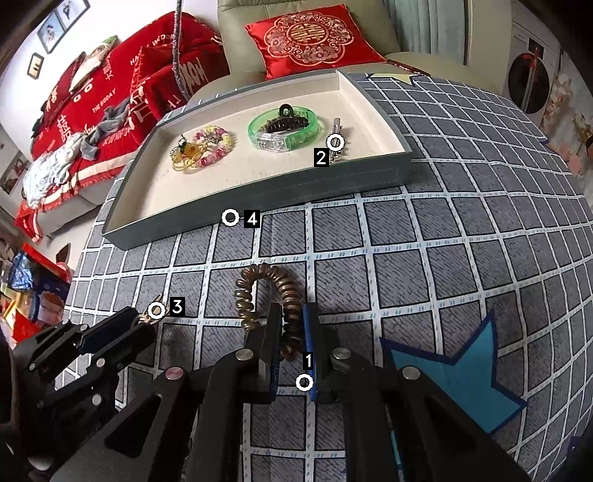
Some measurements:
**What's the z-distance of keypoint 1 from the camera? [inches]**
Around 4.6 inches.

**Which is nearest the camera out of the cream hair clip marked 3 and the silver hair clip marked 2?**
The cream hair clip, by the look of it.

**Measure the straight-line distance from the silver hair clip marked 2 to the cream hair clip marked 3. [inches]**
That's roughly 8.1 inches.

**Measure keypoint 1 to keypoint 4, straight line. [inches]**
Around 5.3 inches.

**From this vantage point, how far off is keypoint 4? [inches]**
That's 7.1 inches.

